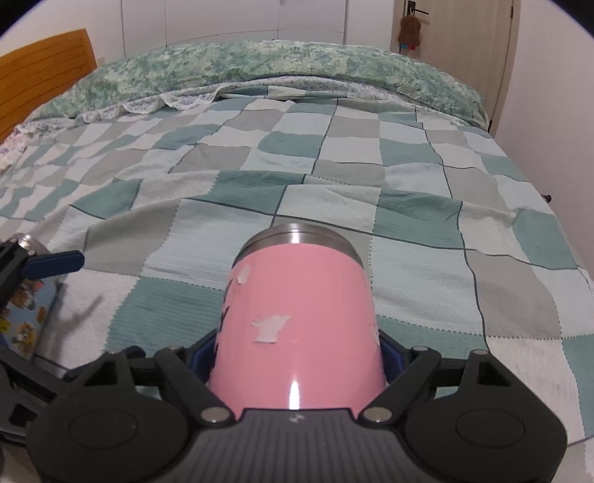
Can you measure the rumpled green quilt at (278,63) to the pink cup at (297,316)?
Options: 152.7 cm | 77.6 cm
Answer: 77.6 cm
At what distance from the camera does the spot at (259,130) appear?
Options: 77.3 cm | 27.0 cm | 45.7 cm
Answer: 45.7 cm
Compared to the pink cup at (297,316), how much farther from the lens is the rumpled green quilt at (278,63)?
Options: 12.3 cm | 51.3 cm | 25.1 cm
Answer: 51.3 cm
